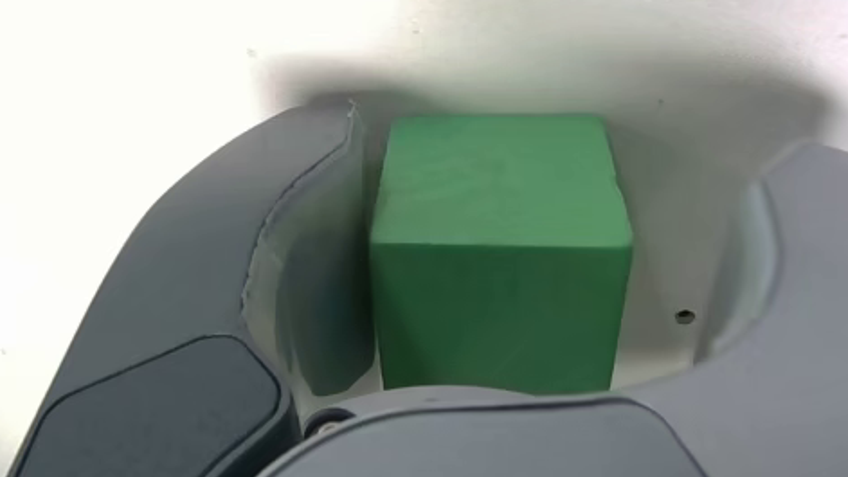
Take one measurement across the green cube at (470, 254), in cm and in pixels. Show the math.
Physical span ≈ 3.7 cm
Edge pixels: (371, 254), (631, 254)
Span in pixels = 631 - 371 = 260 px
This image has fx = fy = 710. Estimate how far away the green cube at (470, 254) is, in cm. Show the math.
Depth = focal length × physical span / span in pixels = 710 × 3.7 / 260 = 10.1 cm
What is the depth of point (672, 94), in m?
0.13
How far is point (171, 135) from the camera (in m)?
0.15
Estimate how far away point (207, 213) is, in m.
0.09
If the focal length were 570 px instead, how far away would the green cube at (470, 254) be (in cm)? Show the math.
Depth = focal length × physical span / span in pixels = 570 × 3.7 / 260 = 8.1 cm
